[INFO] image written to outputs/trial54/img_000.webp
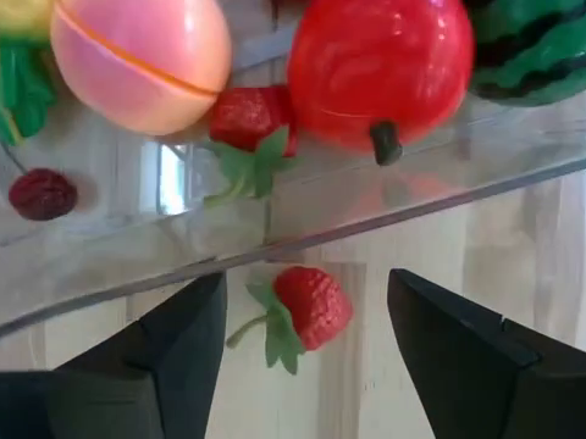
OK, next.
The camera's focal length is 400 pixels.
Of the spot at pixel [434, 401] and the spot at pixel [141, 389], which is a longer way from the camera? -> the spot at pixel [434, 401]
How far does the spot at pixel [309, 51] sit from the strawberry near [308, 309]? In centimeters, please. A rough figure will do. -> approx. 9 cm
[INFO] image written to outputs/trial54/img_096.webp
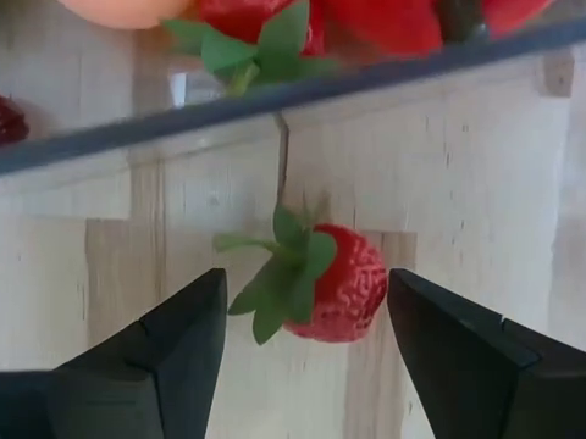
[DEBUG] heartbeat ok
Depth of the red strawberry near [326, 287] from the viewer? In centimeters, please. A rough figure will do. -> approx. 10 cm
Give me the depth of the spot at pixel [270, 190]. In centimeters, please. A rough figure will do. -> approx. 12 cm
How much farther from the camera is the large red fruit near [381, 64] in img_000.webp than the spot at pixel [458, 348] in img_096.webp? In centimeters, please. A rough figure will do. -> 3 cm
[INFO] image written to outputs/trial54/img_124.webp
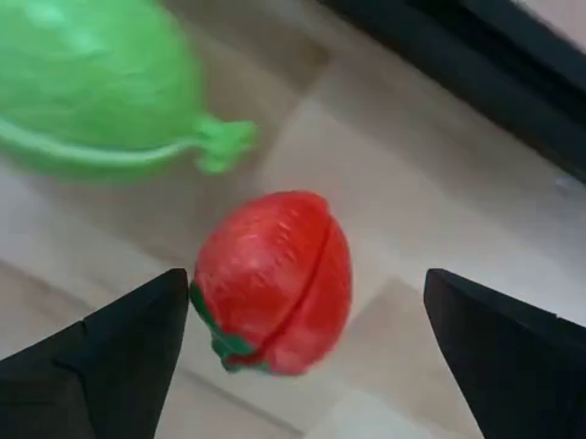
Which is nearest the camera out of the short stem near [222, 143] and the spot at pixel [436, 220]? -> the short stem near [222, 143]
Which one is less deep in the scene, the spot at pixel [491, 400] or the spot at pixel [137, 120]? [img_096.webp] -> the spot at pixel [491, 400]
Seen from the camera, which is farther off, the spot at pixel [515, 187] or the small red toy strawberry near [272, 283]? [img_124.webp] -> the spot at pixel [515, 187]
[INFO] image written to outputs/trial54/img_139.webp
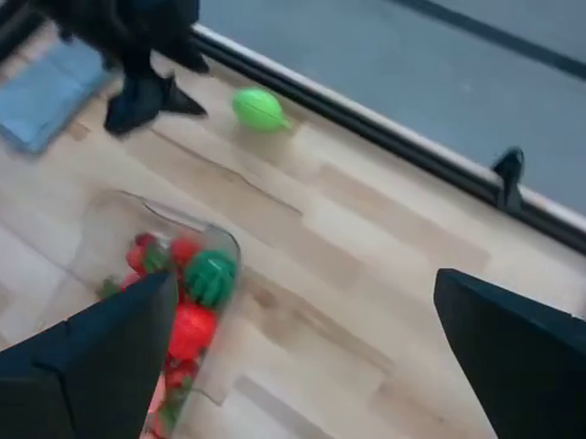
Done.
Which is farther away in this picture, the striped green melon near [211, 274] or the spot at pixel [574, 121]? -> the spot at pixel [574, 121]
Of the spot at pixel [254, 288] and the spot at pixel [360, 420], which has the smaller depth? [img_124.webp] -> the spot at pixel [254, 288]
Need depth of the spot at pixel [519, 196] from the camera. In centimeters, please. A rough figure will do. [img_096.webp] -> approx. 12 cm
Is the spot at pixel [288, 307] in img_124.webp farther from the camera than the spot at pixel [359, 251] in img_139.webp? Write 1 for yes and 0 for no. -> 0
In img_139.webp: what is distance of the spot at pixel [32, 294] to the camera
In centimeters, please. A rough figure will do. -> approx. 47 cm
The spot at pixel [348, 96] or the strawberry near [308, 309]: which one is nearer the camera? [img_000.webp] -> the spot at pixel [348, 96]
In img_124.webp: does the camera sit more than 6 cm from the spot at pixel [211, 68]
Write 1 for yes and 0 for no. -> 1
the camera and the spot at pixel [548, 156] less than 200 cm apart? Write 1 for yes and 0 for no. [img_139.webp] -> 1
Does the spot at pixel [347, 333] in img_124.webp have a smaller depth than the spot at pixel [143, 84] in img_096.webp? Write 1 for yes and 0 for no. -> 0
